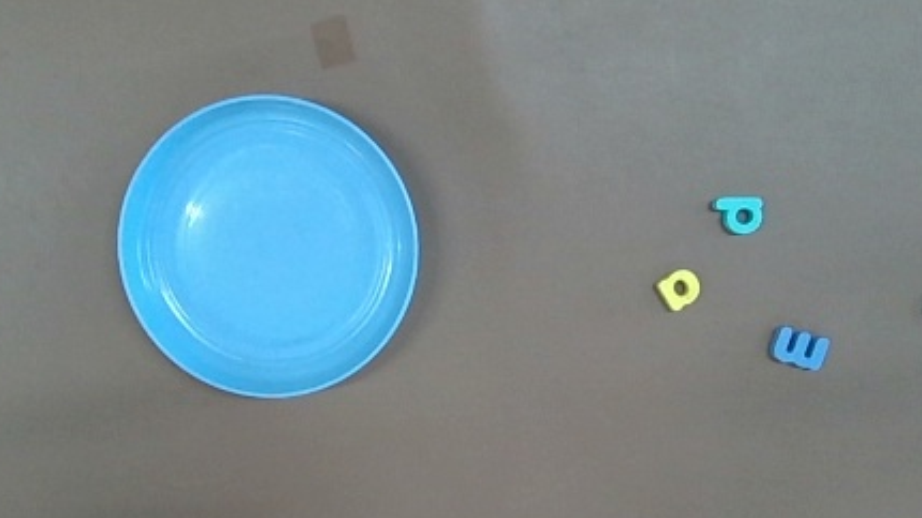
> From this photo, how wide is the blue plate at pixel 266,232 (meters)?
0.198 m
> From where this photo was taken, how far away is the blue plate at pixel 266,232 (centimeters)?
56.2 cm
